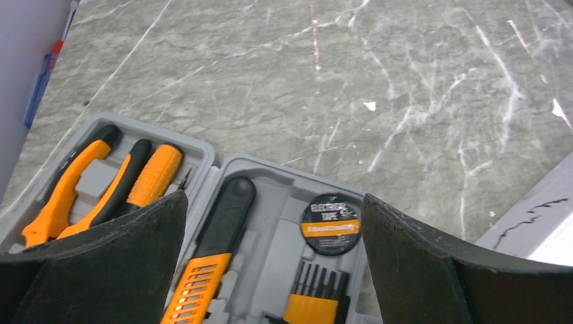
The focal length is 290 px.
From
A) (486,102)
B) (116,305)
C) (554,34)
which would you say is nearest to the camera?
(116,305)

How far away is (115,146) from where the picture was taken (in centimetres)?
25.3

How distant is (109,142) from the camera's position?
0.809 feet

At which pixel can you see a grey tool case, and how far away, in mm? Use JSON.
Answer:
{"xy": [284, 250], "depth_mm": 206}

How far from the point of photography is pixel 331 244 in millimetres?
206

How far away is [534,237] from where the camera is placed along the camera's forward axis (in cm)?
15.8

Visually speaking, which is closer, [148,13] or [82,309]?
[82,309]

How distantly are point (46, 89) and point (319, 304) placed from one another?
329mm

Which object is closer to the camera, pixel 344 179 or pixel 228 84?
pixel 344 179

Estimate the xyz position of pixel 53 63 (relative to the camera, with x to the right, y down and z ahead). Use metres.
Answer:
(-0.270, -0.117, 0.335)

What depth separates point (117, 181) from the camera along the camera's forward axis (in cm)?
22.1

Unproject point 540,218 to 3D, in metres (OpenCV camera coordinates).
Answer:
(0.154, 0.033, 0.174)

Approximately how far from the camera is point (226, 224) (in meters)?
0.210

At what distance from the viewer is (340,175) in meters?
0.249

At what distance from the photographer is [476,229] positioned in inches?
8.95

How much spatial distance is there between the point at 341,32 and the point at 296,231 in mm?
231

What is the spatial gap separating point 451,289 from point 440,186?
197mm

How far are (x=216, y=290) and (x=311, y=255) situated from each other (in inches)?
2.72
